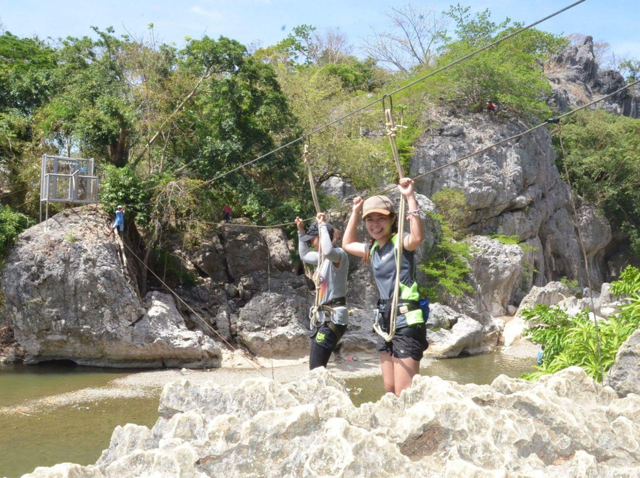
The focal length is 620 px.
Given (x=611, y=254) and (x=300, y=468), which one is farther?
(x=611, y=254)

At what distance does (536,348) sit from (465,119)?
9.44 metres

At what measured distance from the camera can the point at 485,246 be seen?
17.8m

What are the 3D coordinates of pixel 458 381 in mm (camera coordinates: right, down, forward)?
(2245, 2308, 10017)

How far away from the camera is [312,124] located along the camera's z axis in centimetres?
1497

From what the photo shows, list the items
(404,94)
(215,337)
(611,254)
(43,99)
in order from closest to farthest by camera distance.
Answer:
(215,337)
(43,99)
(404,94)
(611,254)

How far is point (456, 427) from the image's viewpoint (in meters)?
2.57

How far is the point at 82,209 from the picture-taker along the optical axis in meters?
11.7

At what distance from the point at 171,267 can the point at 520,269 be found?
9.95 metres

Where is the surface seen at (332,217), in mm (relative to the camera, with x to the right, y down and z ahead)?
(280, -501, 14174)

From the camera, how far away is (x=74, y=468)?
2196 mm

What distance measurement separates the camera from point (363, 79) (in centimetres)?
2353

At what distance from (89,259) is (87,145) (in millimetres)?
2856

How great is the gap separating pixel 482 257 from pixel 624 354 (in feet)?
45.9

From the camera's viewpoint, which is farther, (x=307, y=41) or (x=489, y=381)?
(x=307, y=41)

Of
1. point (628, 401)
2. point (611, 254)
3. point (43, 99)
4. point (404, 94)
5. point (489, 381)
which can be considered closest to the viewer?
point (628, 401)

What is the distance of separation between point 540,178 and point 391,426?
2025 cm

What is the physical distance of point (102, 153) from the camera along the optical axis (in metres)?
12.8

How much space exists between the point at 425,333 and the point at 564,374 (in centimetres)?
75

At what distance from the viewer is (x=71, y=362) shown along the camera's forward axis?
37.9ft

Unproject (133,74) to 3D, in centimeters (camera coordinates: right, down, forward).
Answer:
(-406, -358, 1349)

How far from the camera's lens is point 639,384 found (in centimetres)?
363

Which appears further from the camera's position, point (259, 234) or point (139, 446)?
point (259, 234)
